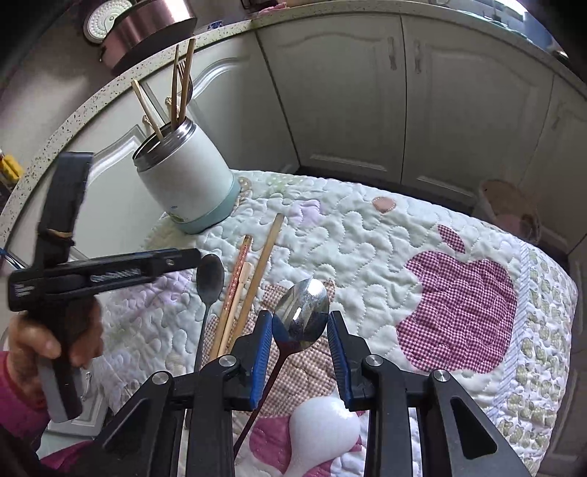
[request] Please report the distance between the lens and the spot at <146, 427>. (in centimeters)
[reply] ~4.1 cm
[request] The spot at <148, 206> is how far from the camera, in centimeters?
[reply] ~44.2 cm
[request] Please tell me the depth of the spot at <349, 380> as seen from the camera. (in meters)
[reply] ~0.072 m
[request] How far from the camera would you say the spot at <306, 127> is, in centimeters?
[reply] ~77.5 cm
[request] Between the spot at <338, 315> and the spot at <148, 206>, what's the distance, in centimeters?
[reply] ~51.6 cm
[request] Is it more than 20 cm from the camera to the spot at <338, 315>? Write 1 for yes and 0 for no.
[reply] 0
